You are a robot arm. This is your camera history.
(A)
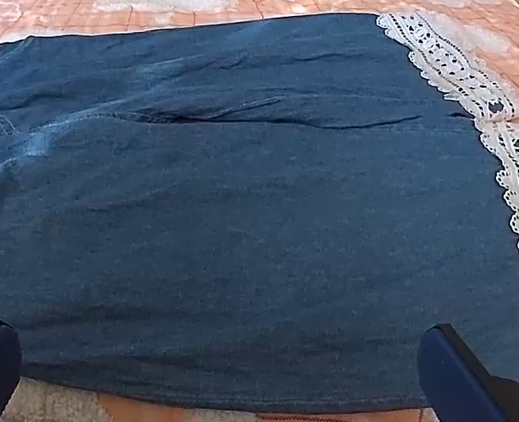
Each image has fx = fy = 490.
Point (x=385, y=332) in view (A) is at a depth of 0.213 m.
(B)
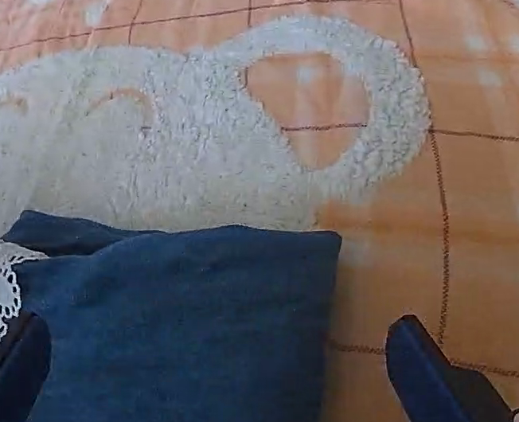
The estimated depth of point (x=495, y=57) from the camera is 0.174 m.
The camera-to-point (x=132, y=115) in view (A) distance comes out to 0.320 m.
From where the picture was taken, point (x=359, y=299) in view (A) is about 0.225 m away.
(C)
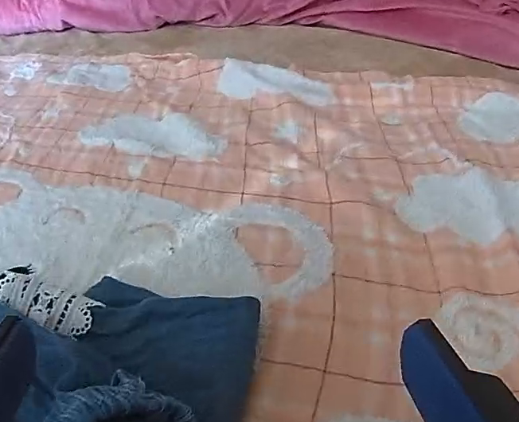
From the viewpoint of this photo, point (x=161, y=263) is 0.363 m away.
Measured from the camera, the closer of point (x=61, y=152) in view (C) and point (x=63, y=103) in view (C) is point (x=61, y=152) in view (C).
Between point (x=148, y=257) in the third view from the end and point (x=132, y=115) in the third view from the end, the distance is 0.122 m.
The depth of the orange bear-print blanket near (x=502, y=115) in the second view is 0.161 m.
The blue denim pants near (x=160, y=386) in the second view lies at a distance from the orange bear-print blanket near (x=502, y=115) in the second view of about 0.146 m.
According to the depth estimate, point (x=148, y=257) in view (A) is 0.241 m from the camera.
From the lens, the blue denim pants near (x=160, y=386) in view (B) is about 0.123 m away.
